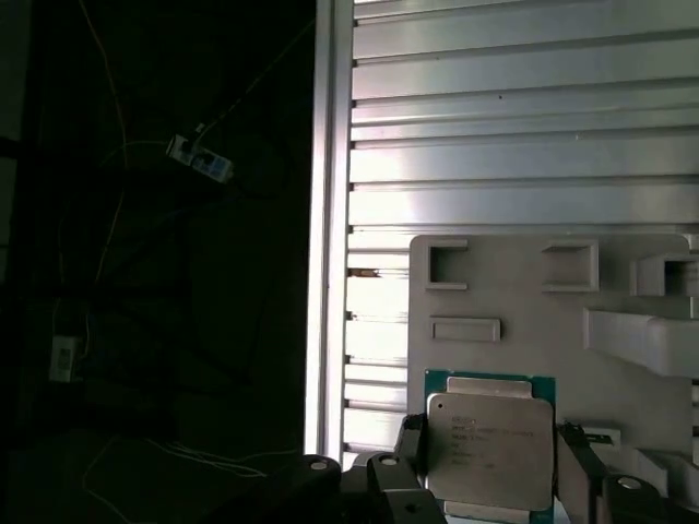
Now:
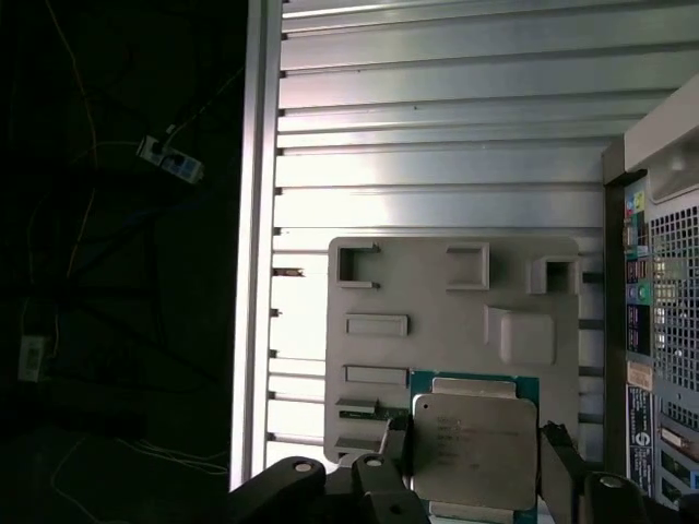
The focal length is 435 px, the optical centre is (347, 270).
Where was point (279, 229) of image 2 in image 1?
[352, 227]
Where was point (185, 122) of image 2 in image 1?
[214, 121]
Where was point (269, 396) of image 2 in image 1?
[344, 404]
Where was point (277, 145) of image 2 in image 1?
[351, 138]
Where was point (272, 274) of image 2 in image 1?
[347, 275]
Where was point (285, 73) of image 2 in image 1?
[357, 62]
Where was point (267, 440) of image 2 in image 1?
[342, 451]
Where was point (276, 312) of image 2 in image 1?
[350, 315]
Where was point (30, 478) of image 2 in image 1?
[62, 479]
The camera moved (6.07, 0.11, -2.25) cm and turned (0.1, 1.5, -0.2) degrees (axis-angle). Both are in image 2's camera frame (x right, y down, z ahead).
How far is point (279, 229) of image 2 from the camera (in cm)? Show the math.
In image 1: (352, 227)
Lens distortion: small
With the camera's turn undone = (352, 227) rotated by (-0.1, -1.5, 0.2) degrees = (341, 228)
Shift in x = 341 - 279 = 62 px
Pixels from centre = 341 - 347 = -6 px
Depth = (focal length * move right - pixels from centre * move ahead) / shift = (435 * 6.07 - (-6) * (-2.25)) / 62 = (2640.45 - 13.5) / 62 = 2626.95 / 62 = 42.4 cm
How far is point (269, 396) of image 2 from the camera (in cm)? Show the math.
In image 1: (344, 404)
Lens distortion: small
With the camera's turn undone = (344, 404) rotated by (-0.1, -1.5, 0.2) degrees = (332, 405)
Shift in x = 332 - 269 = 63 px
Pixels from centre = 332 - 347 = -15 px
Depth = (focal length * move right - pixels from centre * move ahead) / shift = (435 * 6.07 - (-15) * (-2.25)) / 63 = (2640.45 - 33.75) / 63 = 2606.7 / 63 = 41.4 cm
